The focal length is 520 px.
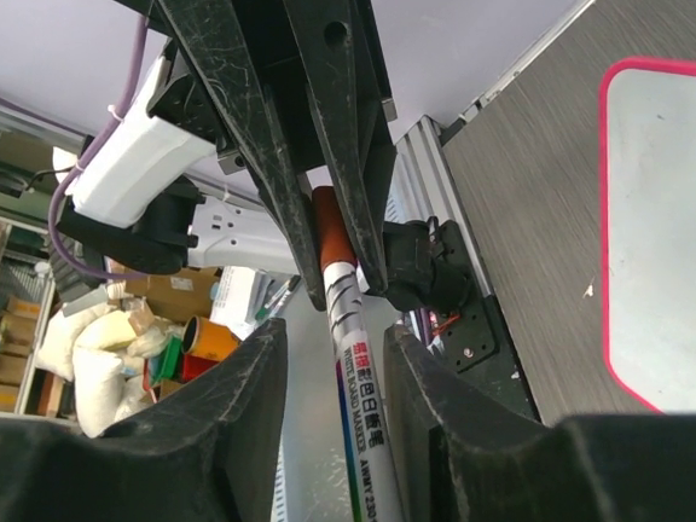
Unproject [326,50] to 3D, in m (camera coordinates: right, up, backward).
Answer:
(-0.007, 0.067, -0.166)

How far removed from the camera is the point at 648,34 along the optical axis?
1.806ft

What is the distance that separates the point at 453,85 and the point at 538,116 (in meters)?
0.19

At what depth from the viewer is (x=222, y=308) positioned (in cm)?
112.0

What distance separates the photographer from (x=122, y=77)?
2.197ft

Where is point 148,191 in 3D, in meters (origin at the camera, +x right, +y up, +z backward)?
(-0.160, 0.056, -0.419)

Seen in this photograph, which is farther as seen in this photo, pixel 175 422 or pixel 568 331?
pixel 568 331

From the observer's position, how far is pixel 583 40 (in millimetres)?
618

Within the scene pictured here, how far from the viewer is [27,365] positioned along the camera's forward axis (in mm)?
3338

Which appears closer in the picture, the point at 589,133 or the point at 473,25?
the point at 589,133

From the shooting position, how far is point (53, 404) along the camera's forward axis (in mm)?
3280

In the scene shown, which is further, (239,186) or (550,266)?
(239,186)

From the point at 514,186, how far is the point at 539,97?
0.386ft

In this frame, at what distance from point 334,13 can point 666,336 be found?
335mm

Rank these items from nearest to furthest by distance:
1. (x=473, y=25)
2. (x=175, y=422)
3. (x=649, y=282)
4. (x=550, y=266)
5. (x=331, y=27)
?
1. (x=175, y=422)
2. (x=331, y=27)
3. (x=649, y=282)
4. (x=550, y=266)
5. (x=473, y=25)

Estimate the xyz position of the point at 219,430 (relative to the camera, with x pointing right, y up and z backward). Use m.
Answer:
(-0.018, -0.023, -0.071)

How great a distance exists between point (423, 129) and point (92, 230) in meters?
0.53

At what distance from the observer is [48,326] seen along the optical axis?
10.928ft

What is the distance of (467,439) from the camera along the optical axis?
6.7 centimetres

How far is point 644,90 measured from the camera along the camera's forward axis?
0.30m

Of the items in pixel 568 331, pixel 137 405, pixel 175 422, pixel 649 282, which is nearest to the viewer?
pixel 175 422

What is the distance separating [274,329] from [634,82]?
10.97 inches

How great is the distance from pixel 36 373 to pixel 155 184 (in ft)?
11.67
